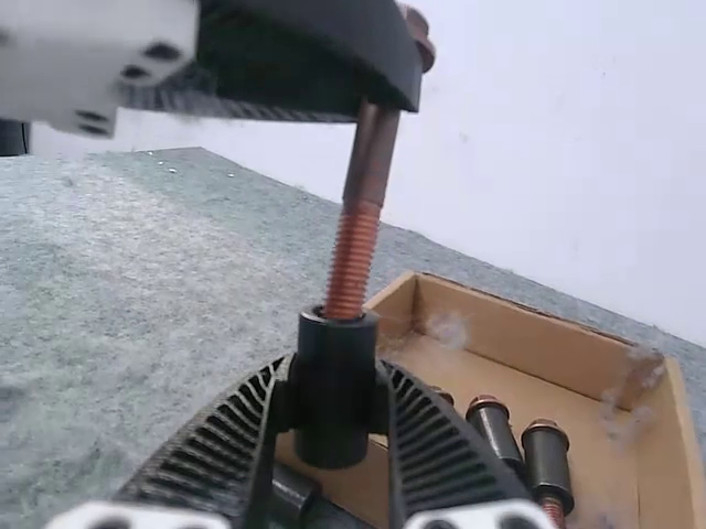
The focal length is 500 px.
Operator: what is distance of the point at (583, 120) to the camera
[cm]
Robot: The point at (583, 120) sits about 43.1 centimetres away.
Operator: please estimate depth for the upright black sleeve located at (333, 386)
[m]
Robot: Somewhere near 0.116 metres.
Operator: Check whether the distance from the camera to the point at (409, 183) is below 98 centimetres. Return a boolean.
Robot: True
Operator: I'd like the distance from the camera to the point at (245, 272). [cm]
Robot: About 36.2 centimetres.
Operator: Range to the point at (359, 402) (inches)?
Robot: Roughly 4.7 inches.
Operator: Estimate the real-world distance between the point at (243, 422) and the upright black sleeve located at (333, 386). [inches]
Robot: ~1.0 inches
